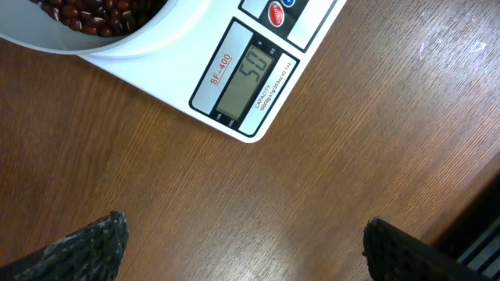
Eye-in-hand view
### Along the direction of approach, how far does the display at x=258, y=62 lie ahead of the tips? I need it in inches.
Approx. 4.5 in.

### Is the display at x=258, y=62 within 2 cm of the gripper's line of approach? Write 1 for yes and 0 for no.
0

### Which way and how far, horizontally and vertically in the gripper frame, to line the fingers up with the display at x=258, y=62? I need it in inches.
0.2 in right, then 1.7 in up.

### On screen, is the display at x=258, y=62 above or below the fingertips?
Above.

